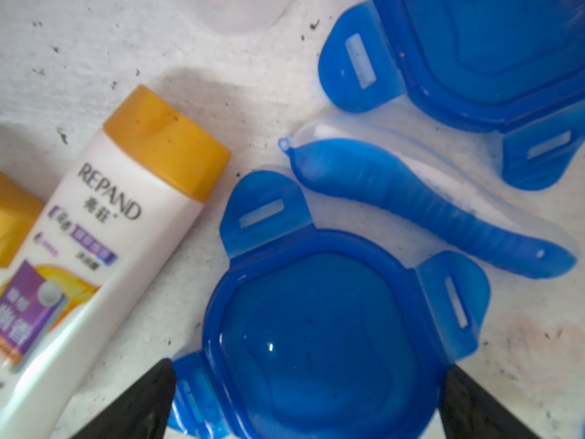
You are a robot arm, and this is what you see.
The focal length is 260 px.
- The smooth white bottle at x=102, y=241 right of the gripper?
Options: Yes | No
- No
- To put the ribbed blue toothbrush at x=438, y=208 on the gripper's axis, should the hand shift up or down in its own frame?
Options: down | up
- up
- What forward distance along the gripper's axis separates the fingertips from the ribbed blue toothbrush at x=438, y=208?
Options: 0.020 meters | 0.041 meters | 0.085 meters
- 0.020 meters
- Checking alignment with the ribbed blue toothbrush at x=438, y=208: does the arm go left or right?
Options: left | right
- right
